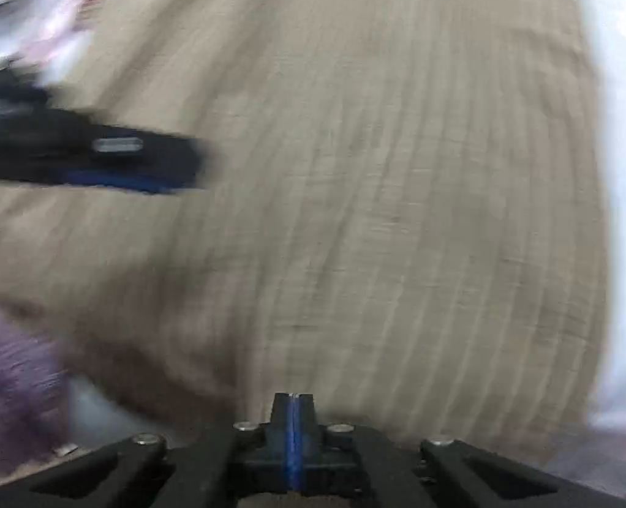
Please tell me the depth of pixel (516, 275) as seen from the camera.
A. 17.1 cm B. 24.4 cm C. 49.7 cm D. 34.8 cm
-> A.
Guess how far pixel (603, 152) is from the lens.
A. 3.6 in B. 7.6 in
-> B.
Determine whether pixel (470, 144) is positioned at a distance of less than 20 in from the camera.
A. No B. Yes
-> B.
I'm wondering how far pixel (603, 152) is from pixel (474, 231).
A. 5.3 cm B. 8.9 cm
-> B.
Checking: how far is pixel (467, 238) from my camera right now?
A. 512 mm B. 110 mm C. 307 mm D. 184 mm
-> D.
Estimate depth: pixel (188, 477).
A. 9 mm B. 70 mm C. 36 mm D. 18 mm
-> B.
